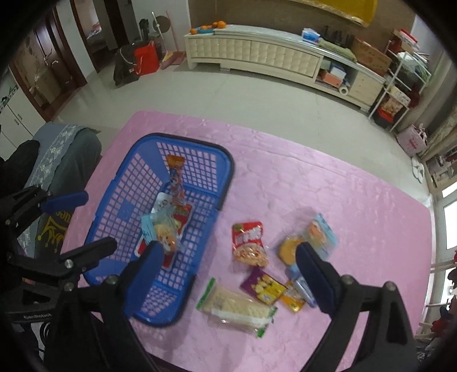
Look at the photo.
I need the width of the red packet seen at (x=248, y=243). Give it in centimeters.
5.6 cm.
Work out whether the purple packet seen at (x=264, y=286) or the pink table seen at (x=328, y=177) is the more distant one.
The pink table.
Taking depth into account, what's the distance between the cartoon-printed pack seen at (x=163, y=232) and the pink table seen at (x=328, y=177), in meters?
0.375 m.
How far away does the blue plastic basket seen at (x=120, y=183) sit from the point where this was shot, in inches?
9.7 in.
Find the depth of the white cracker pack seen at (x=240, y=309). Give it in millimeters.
240 mm.
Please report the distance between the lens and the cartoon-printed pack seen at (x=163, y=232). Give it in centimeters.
26.8 cm.
